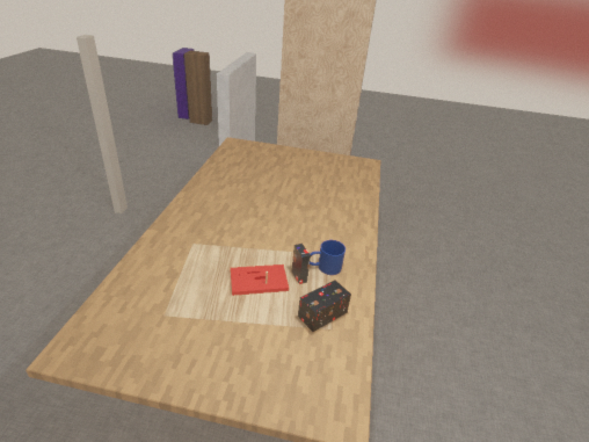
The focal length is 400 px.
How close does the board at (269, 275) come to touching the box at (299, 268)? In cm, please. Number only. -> 2.2
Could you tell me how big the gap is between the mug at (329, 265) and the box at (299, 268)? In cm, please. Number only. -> 1.9
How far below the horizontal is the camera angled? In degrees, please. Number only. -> 35
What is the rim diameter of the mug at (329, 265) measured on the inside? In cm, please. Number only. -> 7.2
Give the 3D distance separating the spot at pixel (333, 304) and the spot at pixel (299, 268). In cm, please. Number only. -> 16.8
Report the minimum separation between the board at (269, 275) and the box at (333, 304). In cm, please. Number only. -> 8.8
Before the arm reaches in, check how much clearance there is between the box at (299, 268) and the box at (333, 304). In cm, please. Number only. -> 8.7
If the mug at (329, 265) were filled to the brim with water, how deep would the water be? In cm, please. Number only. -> 7.6
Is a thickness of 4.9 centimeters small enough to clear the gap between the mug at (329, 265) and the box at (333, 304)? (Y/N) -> Y
